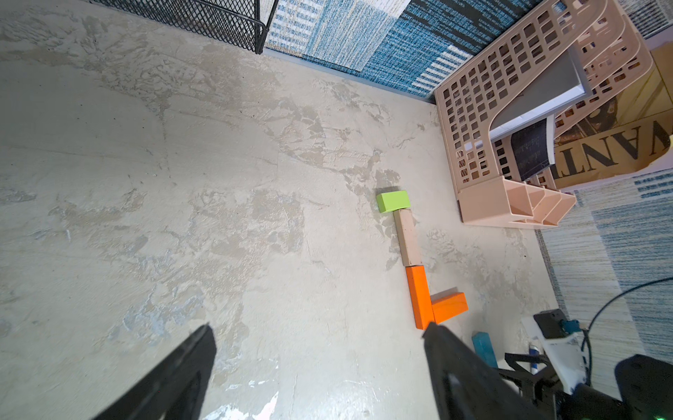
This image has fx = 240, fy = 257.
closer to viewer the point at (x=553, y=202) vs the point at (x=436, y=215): The point at (x=436, y=215)
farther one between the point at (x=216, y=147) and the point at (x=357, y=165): The point at (x=357, y=165)
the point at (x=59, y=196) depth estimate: 22 centimetres
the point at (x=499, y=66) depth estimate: 45 centimetres
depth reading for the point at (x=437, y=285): 41 centimetres
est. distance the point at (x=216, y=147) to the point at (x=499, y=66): 52 centimetres
